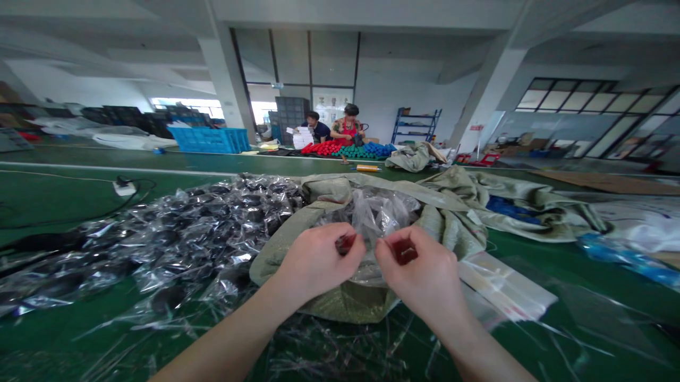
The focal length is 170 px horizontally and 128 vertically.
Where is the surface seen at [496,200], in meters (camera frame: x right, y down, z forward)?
(0.748, 0.045, 0.812)

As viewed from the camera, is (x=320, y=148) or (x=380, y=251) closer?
(x=380, y=251)

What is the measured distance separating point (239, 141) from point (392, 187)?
193.7cm

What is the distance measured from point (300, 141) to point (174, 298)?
2.142 m

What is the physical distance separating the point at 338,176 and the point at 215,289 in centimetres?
48.9

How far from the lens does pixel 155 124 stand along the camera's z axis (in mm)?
5302

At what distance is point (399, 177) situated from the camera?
1.299 m

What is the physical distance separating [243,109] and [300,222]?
523.6 centimetres

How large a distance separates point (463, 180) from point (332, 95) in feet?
14.814

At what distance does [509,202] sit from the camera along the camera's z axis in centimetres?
79.8

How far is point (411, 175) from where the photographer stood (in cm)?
134.2

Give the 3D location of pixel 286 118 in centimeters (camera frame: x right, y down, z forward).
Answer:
(-224.0, -384.0, 633.8)

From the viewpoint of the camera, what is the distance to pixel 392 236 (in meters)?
0.201

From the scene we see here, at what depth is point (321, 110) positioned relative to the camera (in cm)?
419.0

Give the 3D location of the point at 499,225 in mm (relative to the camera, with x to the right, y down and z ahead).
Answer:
(578, 160, 614)

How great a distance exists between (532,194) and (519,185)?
0.085 m

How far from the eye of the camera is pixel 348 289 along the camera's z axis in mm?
359

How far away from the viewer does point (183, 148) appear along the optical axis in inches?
63.47

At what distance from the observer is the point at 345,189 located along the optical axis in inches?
19.14
